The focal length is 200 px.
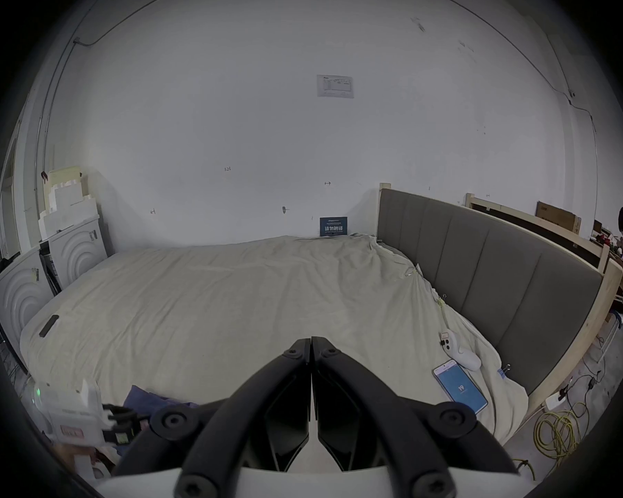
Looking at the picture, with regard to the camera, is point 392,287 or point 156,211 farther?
point 156,211

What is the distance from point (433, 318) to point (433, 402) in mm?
248

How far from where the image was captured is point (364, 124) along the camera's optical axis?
1.034 meters

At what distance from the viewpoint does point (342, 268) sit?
2.526 feet

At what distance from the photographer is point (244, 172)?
43.19 inches

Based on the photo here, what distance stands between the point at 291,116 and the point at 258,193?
51.7cm

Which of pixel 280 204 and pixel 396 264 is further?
pixel 280 204

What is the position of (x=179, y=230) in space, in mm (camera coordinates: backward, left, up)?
(-1178, 933, 139)

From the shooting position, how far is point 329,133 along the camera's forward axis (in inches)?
41.37

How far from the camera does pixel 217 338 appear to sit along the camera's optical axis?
44.7 cm

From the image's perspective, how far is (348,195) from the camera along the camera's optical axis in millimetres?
1196

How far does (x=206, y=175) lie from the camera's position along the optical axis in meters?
1.078

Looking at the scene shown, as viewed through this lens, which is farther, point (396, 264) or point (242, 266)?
point (242, 266)

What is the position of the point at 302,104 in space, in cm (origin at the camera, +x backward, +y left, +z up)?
(-97.3, 5.5, 86.5)

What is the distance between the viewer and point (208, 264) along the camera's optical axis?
86.1 centimetres

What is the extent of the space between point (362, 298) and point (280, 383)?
557mm

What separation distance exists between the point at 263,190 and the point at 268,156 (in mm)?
209

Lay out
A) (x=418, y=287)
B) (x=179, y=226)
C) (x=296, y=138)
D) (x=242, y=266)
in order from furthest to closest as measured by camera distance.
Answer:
1. (x=179, y=226)
2. (x=296, y=138)
3. (x=242, y=266)
4. (x=418, y=287)

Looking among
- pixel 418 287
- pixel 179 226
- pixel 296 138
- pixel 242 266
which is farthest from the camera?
pixel 179 226

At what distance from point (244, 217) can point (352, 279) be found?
822mm

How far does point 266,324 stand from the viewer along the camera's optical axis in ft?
1.656

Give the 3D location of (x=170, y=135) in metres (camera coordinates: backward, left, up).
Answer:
(-0.943, 0.944, 0.761)

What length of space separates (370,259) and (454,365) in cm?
56.4
